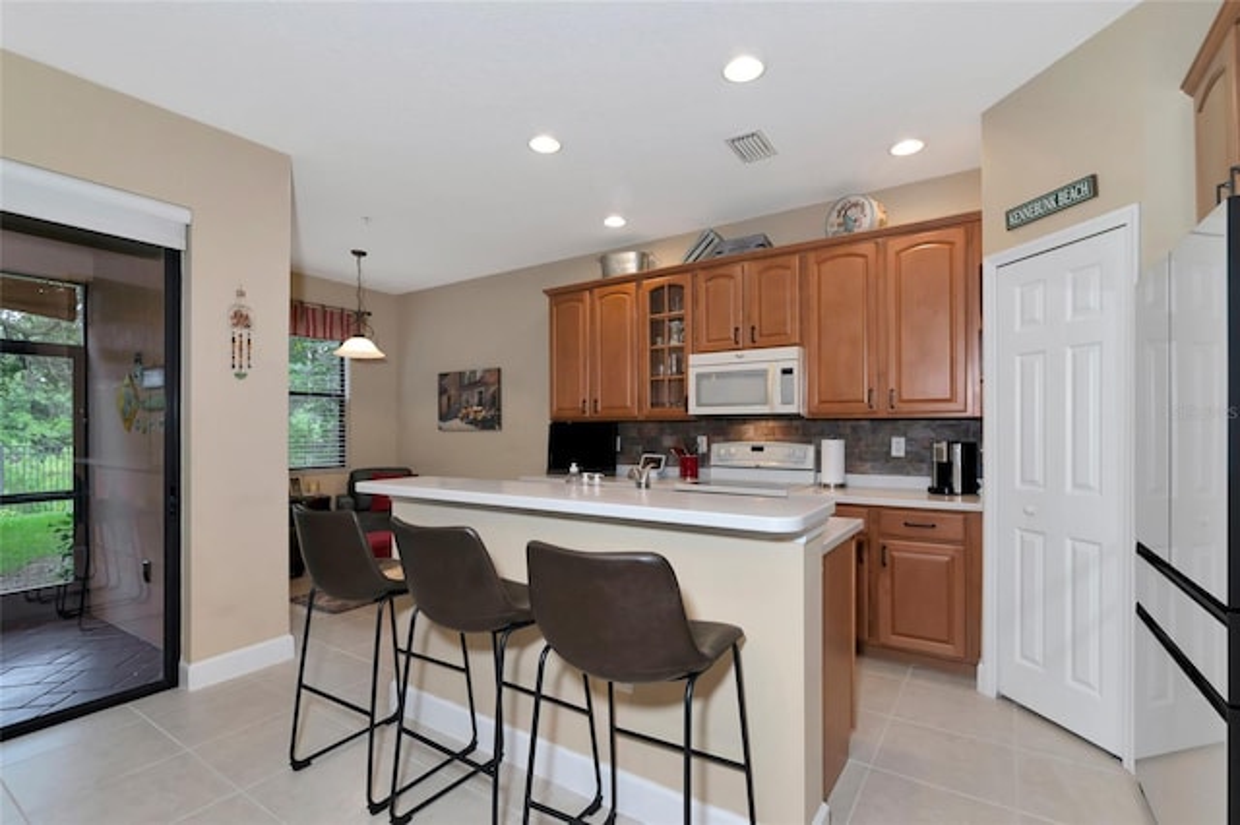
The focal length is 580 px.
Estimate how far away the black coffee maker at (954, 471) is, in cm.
324.8
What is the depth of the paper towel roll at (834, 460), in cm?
373.0
